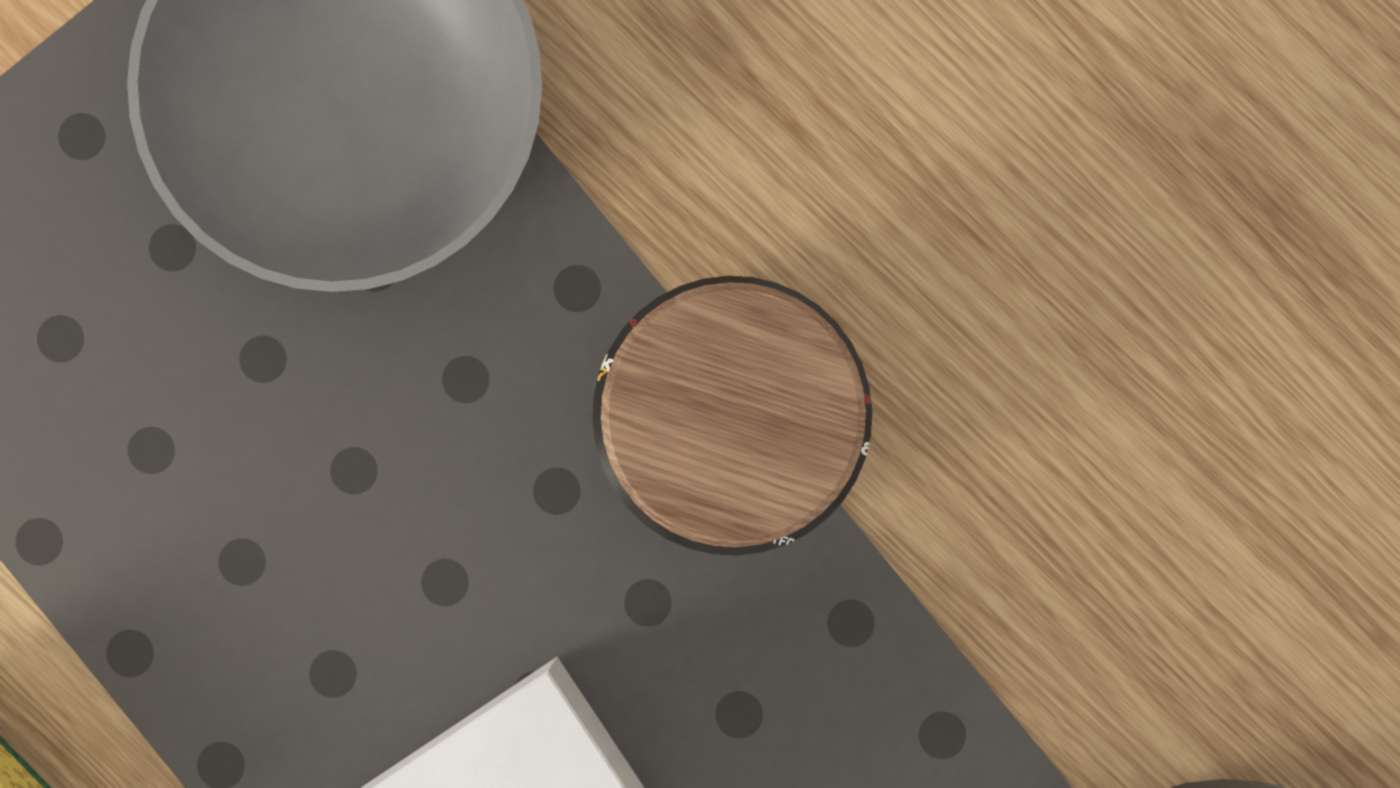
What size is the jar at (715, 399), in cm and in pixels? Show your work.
True span ~ 7.0 cm
Edges: (633, 317), (830, 513)
Span in the image = sqrt((830 - 633)**2 + (513 - 317)**2) = 278 px
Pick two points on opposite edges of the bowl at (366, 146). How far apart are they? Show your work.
True span ~ 11.4 cm
Edges: (137, 146), (531, 146)
Span in the image = 531 - 137 = 394 px
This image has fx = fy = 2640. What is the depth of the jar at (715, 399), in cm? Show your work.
Distance from the camera = focal length * true span / span in the image = 2640 * 7.0 / 278 = 66.5 cm
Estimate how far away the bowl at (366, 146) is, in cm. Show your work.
Distance from the camera = focal length * true span / span in the image = 2640 * 11.4 / 394 = 76.4 cm
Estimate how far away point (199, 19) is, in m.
0.78
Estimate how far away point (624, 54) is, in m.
0.80
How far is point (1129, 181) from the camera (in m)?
0.80
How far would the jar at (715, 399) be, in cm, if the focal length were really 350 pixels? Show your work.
Distance from the camera = focal length * true span / span in the image = 350 * 7.0 / 278 = 8.8 cm
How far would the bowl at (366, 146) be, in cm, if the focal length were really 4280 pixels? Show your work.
Distance from the camera = focal length * true span / span in the image = 4280 * 11.4 / 394 = 123.8 cm
